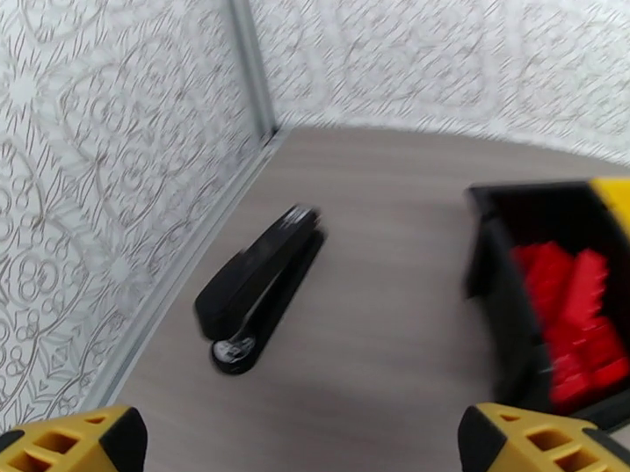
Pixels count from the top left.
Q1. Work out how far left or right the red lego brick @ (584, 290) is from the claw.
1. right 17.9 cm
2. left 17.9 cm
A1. 1. right 17.9 cm

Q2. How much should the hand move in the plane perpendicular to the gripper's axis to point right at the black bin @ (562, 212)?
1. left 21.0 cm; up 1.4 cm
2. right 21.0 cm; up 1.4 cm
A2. 2. right 21.0 cm; up 1.4 cm

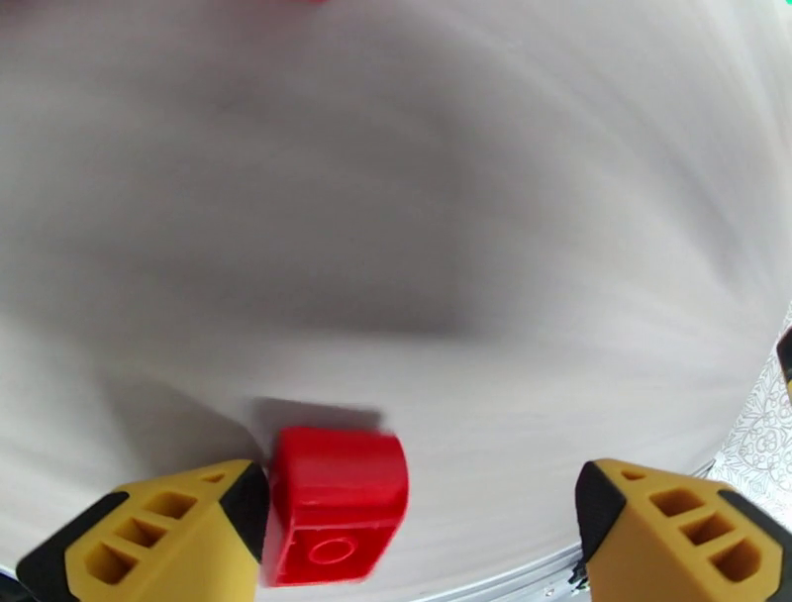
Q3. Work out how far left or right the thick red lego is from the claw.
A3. Left 1.9 cm.

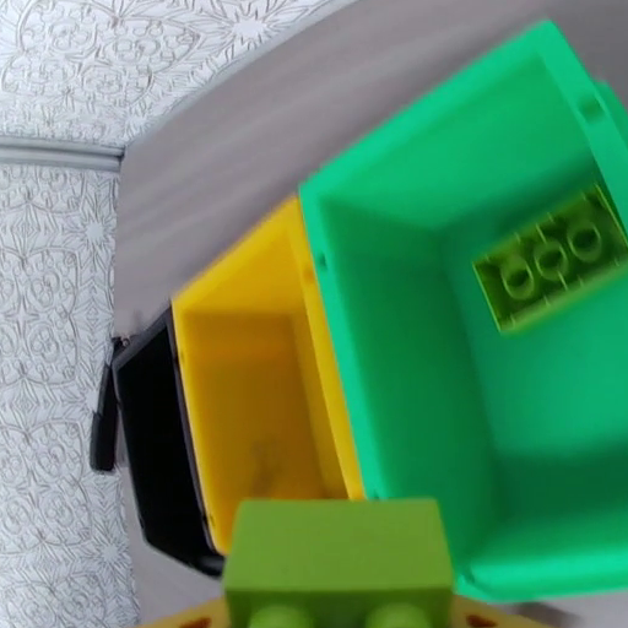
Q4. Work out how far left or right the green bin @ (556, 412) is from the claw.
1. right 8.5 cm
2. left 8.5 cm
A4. 1. right 8.5 cm

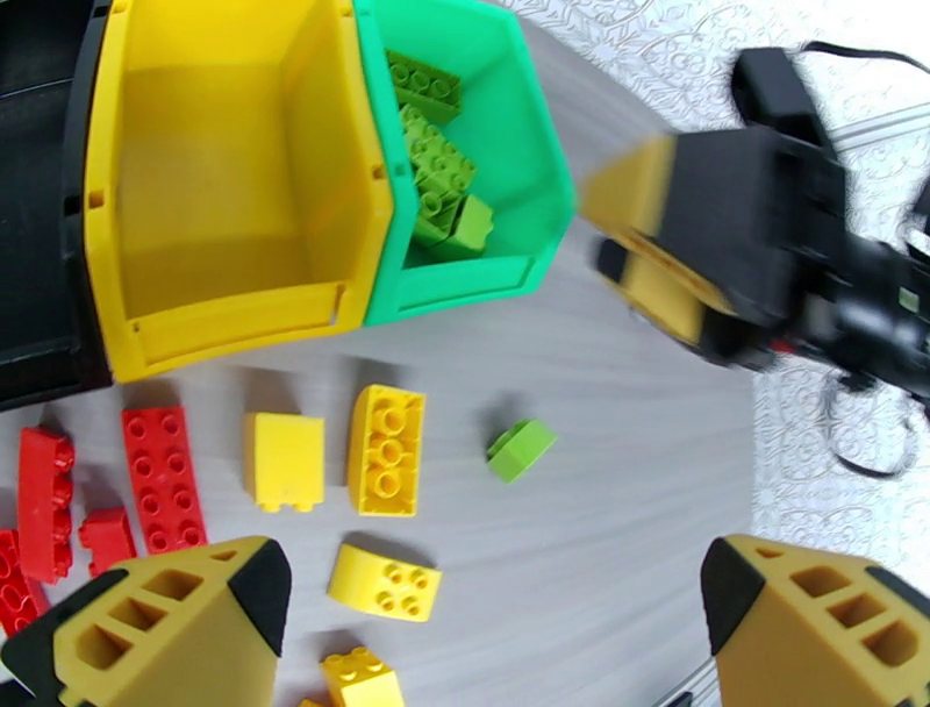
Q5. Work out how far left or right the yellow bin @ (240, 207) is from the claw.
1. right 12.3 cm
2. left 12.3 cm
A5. 2. left 12.3 cm

